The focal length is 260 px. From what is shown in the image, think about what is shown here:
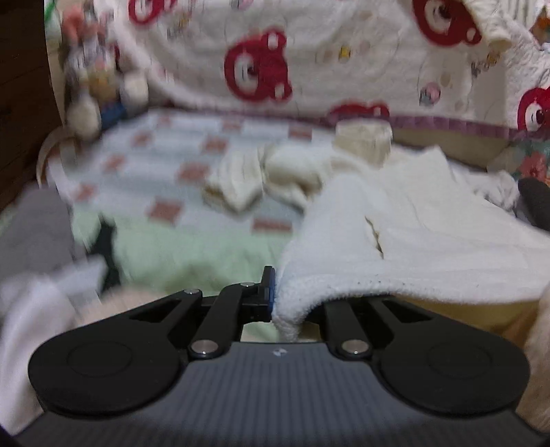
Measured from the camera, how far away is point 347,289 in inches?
3.58

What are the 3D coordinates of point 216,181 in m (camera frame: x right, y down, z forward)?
(-0.125, -0.066, 0.508)

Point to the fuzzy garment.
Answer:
(405, 233)

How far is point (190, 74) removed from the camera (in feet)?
2.432

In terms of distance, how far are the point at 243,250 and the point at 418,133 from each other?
664mm

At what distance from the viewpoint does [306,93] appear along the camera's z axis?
28.11 inches

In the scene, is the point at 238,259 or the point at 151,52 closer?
the point at 238,259

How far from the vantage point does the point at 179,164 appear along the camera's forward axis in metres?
0.578

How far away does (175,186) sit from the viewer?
52.0cm

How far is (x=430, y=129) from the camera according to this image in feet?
2.213

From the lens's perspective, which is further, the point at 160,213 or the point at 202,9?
the point at 202,9

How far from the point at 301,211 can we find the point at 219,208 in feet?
0.500

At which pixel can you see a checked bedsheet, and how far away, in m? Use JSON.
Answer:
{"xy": [165, 172], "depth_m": 0.556}

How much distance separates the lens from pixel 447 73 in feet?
1.824

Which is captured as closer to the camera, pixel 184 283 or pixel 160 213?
pixel 184 283

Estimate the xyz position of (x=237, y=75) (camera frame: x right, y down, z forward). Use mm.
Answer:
(-127, -434, 717)

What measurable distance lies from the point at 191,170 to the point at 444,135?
75.8cm

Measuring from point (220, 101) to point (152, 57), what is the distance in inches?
12.70

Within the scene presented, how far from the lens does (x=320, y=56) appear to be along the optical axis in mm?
634
